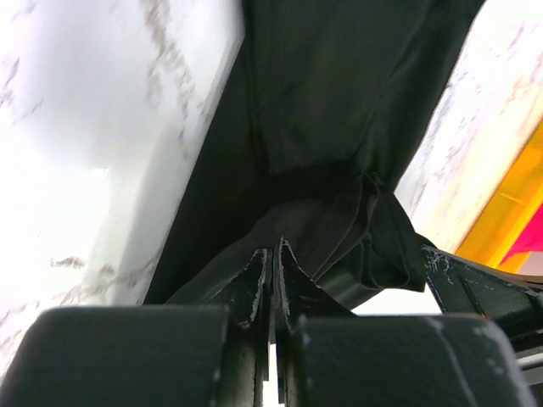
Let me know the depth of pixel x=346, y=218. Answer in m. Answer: The depth is 0.232m.
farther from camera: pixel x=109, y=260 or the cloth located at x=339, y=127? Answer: The cloth located at x=339, y=127 is deeper.
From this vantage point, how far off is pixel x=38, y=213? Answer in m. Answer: 0.145m from the camera.
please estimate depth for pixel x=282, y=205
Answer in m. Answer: 0.229m.
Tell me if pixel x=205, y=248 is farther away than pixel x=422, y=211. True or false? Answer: false
